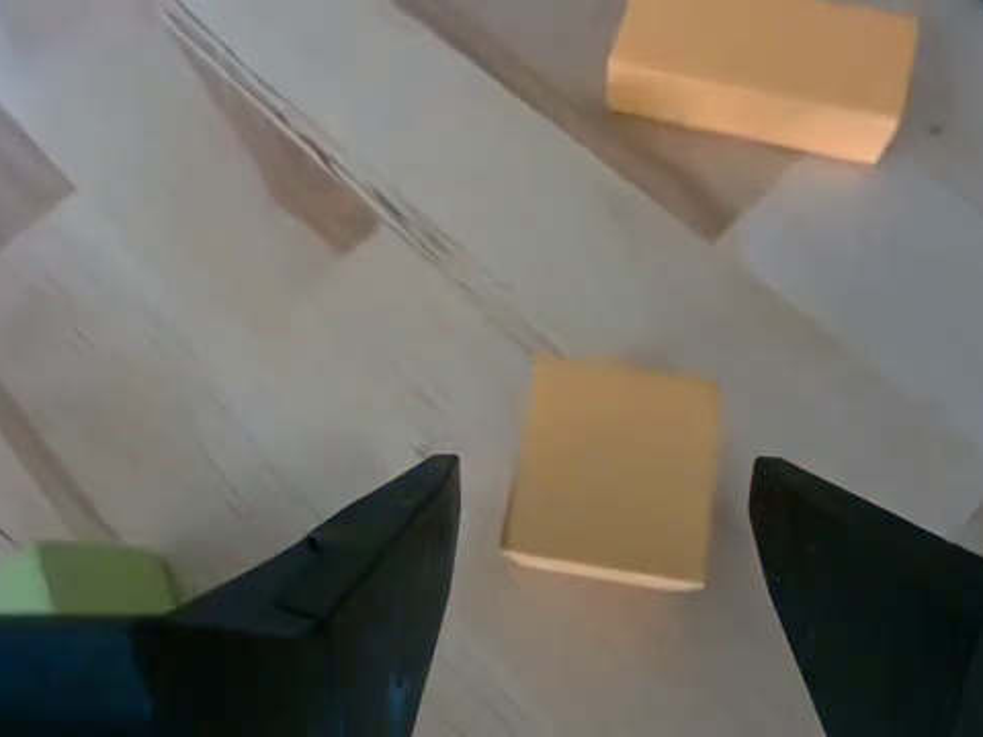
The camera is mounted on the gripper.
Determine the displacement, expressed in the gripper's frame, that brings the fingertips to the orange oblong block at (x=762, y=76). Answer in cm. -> 3cm right; 7cm up; 5cm forward
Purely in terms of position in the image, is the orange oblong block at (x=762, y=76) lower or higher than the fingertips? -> higher
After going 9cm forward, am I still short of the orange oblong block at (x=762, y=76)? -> no
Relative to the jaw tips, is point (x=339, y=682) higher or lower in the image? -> lower
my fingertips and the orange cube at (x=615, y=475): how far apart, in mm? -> approx. 13mm
